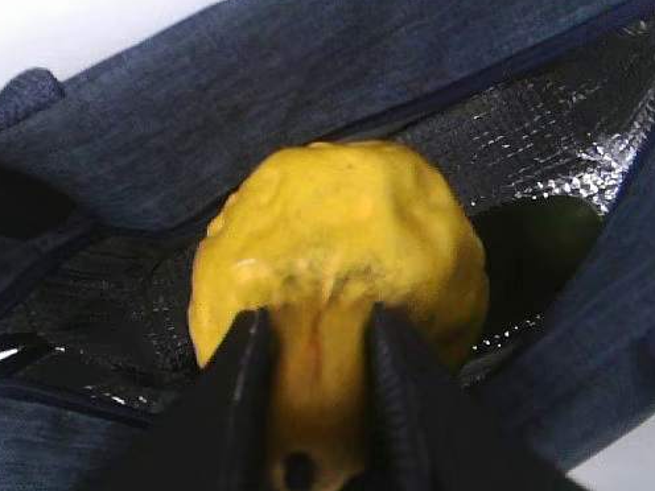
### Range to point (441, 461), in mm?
73 mm.

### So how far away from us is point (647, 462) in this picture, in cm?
Around 25.6 cm.

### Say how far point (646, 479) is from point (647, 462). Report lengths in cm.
Just about 0.6 cm.

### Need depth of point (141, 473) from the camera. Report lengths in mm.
Maybe 71 mm.

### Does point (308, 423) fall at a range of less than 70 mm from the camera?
no

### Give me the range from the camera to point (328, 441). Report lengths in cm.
It's roughly 10.0 cm from the lens.

